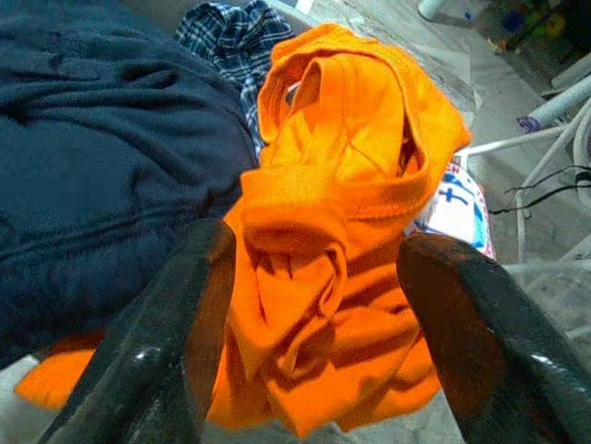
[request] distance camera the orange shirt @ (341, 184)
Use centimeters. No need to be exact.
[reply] Its depth is about 16 centimeters.
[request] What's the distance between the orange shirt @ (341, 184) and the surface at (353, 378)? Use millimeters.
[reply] ~85 millimeters
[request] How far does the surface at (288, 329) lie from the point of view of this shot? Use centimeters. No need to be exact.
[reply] Somewhere near 14 centimeters.
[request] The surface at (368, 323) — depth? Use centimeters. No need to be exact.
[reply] 17 centimeters, roughly.
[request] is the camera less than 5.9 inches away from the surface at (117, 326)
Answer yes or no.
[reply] Yes.
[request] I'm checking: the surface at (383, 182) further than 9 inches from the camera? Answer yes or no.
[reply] No.
